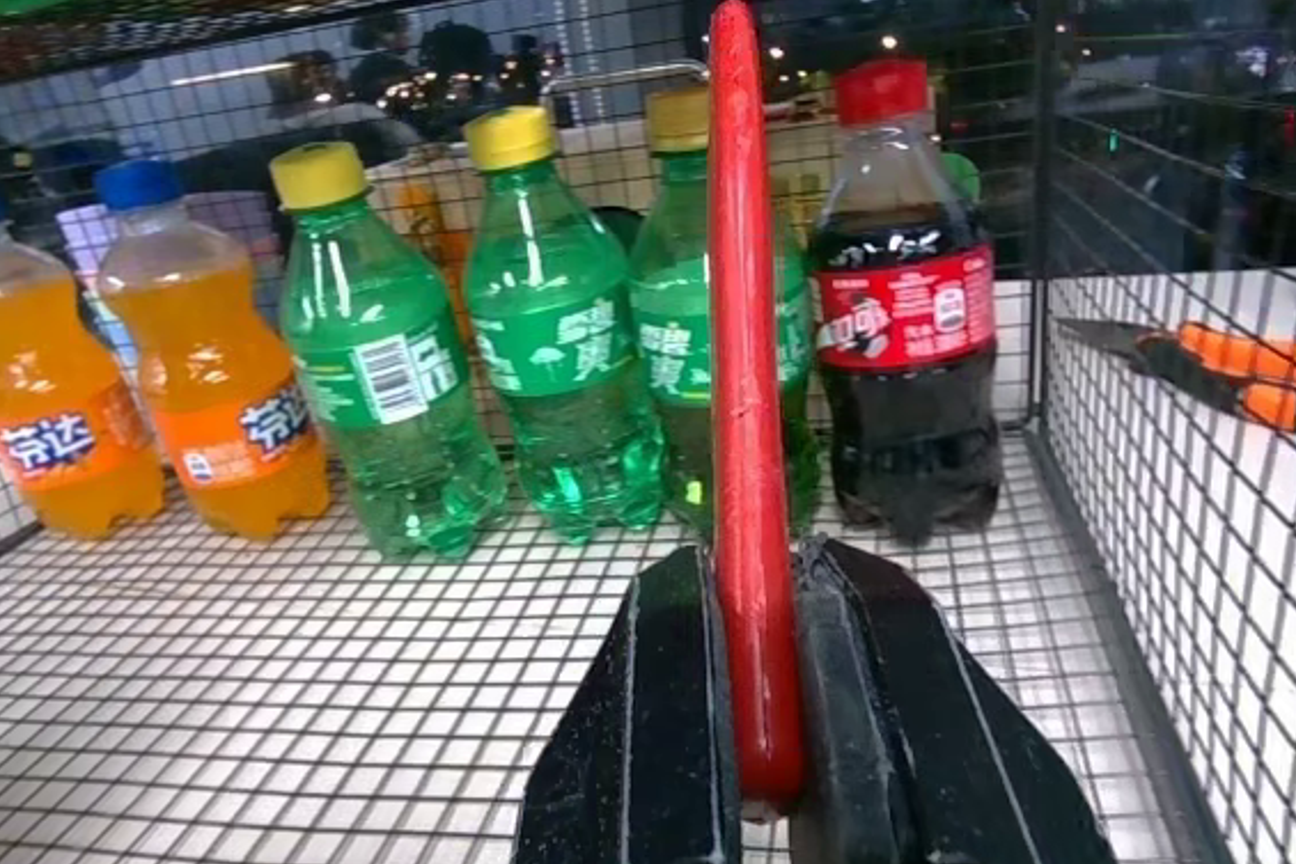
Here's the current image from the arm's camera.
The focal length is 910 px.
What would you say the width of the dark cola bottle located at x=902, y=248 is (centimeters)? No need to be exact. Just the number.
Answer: 6
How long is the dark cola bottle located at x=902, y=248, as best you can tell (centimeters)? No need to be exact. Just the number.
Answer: 16
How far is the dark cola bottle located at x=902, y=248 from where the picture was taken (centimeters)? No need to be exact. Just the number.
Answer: 29
